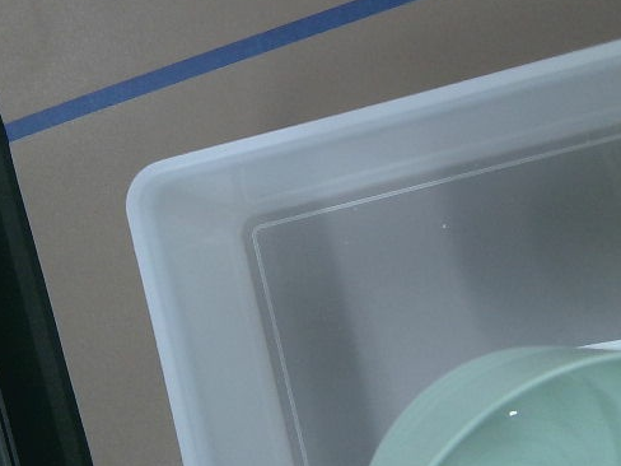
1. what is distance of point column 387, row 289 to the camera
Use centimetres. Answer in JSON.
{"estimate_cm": 28}
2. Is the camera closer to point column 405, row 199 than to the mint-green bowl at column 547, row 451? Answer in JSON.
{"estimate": false}
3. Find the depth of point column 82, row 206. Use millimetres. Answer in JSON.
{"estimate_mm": 309}
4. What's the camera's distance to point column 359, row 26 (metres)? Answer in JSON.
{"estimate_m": 0.29}
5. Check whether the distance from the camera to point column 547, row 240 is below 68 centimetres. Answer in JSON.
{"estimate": true}
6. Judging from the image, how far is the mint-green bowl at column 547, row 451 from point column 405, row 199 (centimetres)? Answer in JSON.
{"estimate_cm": 13}
